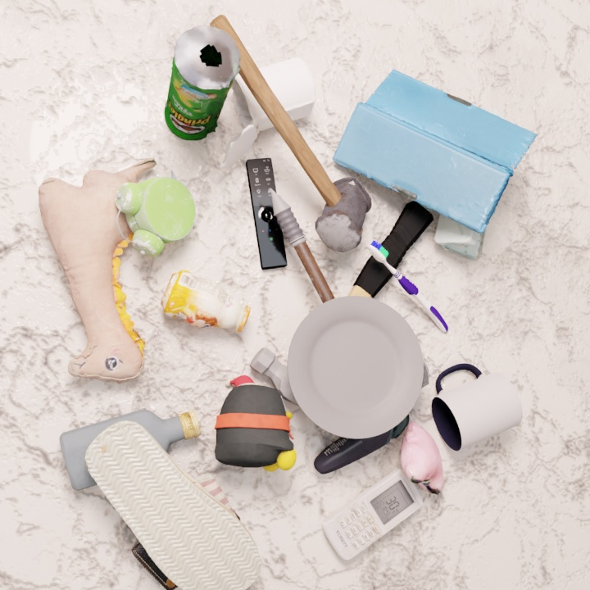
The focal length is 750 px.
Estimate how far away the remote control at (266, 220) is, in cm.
101.2
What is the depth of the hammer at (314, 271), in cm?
97.4
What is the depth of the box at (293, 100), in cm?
98.4
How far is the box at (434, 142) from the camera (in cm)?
100.9
